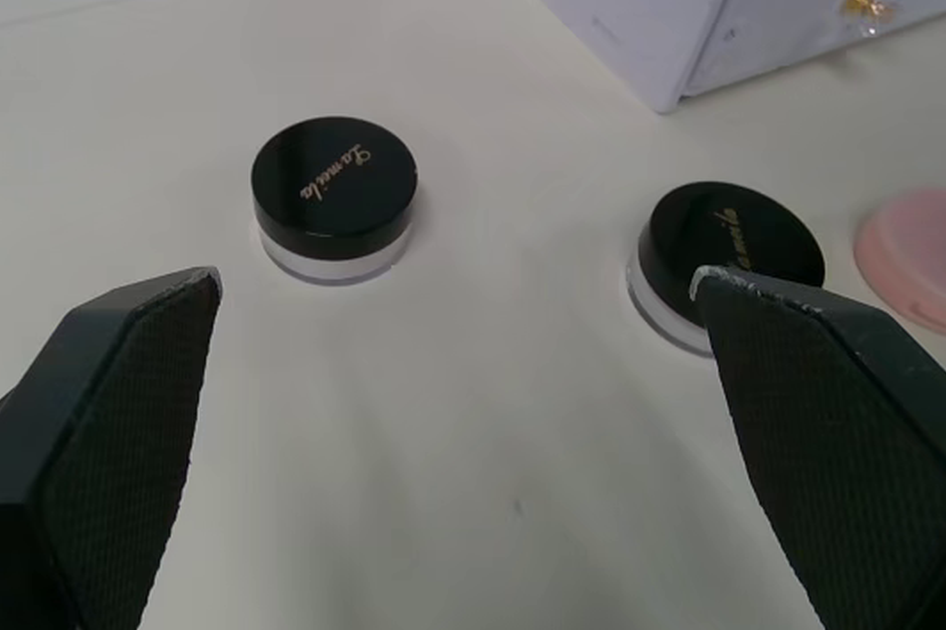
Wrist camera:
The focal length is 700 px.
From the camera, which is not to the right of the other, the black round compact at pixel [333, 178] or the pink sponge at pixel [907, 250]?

the black round compact

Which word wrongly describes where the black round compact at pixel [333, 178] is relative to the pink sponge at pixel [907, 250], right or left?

right

